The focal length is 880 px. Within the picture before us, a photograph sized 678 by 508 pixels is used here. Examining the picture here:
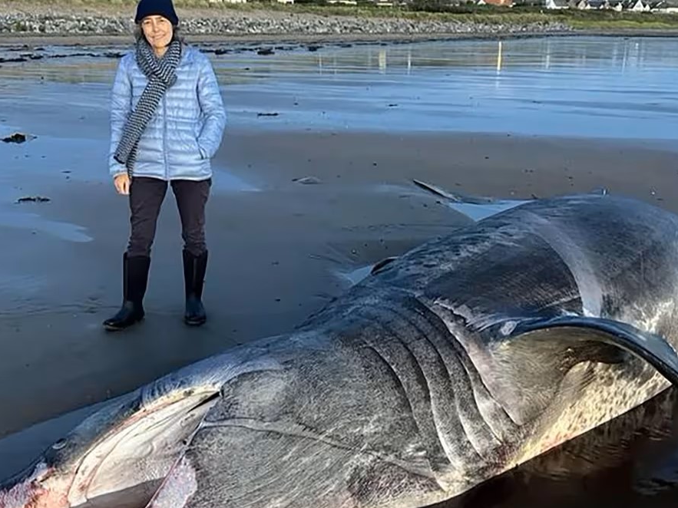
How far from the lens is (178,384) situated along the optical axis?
299 centimetres

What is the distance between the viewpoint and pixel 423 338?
3.39m

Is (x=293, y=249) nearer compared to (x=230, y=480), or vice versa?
(x=230, y=480)

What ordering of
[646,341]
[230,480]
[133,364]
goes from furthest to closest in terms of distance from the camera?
[133,364] > [646,341] > [230,480]

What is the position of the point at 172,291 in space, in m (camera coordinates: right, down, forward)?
(-1.09, 0.25, 5.77)

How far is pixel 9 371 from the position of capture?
4502mm

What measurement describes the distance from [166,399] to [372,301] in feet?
3.29

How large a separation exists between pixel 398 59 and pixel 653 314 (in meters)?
28.2

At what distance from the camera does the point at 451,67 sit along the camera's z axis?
2779 centimetres

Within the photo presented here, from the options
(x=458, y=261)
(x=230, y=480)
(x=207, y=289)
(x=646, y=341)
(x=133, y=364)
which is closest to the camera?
(x=230, y=480)

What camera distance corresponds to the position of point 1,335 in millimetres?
4947

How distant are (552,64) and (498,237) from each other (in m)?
26.5

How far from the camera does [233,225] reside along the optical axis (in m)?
7.34

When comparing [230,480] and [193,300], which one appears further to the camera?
[193,300]

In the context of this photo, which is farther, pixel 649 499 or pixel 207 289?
pixel 207 289

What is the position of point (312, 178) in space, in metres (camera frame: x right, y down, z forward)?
(-0.28, -0.80, 9.24)

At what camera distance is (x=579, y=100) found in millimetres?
17421

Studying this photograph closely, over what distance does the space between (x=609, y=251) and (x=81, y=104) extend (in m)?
13.0

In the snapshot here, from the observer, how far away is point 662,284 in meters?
4.29

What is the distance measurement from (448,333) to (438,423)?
1.33 ft

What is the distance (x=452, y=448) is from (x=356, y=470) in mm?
425

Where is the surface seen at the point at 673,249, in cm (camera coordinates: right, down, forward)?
(172, -2, 449)

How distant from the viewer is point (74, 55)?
1137 inches
